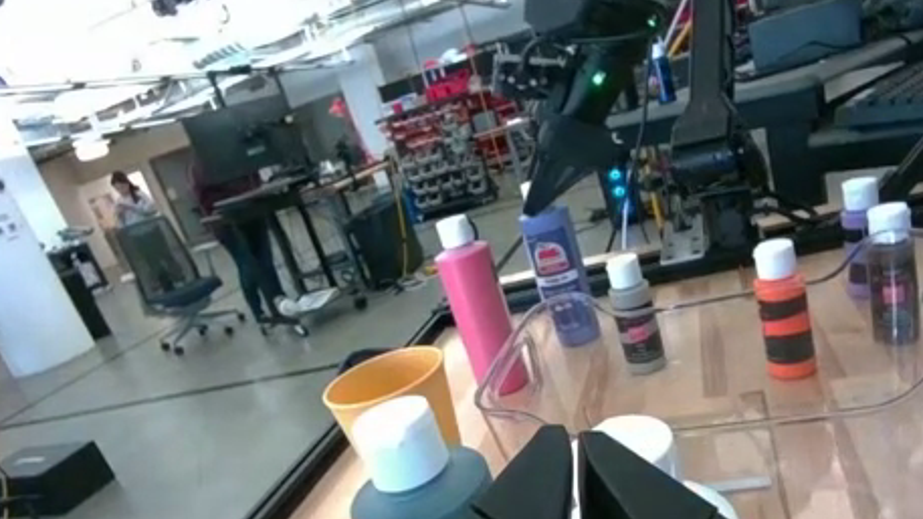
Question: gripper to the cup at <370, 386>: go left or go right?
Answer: left

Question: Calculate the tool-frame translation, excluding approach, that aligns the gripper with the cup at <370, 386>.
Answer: left: 4.2 inches; down: 4.9 inches

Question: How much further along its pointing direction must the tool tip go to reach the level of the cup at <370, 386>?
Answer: ~12.2 inches

